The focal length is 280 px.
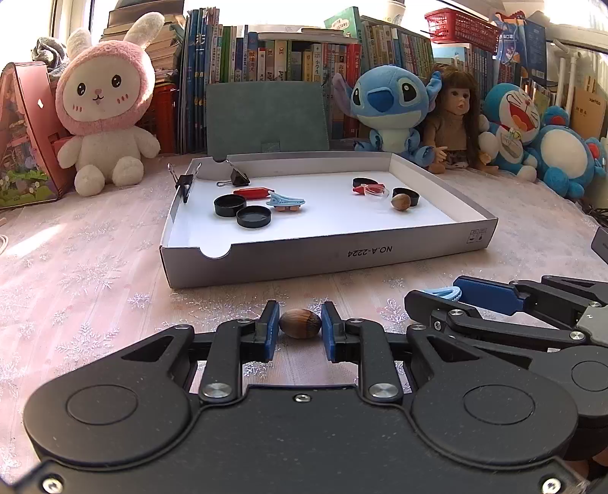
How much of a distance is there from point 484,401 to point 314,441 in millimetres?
40

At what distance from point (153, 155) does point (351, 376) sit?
42.8 centimetres

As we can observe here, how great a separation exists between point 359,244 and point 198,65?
0.452m

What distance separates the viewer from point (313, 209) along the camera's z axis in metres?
0.298

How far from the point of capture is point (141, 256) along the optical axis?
21.2 centimetres

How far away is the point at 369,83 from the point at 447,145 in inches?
8.28

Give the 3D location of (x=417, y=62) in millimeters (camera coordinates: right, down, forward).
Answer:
(283, -435, 557)

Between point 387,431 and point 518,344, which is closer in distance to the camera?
point 387,431

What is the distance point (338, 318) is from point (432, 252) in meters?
0.151

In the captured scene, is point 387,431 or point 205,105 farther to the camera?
point 205,105

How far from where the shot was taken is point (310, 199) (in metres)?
0.319

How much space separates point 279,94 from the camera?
0.464 metres

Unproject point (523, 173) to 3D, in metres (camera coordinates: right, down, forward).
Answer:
(0.523, -0.156, 0.507)

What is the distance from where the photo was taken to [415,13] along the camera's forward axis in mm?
564

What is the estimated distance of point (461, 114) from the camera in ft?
1.547

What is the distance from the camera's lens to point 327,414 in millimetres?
53

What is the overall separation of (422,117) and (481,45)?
413 millimetres

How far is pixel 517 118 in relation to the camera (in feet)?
1.565

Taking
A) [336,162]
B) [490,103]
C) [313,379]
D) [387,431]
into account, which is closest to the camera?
[387,431]

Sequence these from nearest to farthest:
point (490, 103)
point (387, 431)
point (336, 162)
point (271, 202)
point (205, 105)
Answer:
point (387, 431), point (271, 202), point (336, 162), point (205, 105), point (490, 103)

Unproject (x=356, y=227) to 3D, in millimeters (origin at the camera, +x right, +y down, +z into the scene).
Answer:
(52, -12, 271)

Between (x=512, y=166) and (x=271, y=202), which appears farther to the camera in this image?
(x=512, y=166)

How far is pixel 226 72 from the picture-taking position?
46.0 centimetres
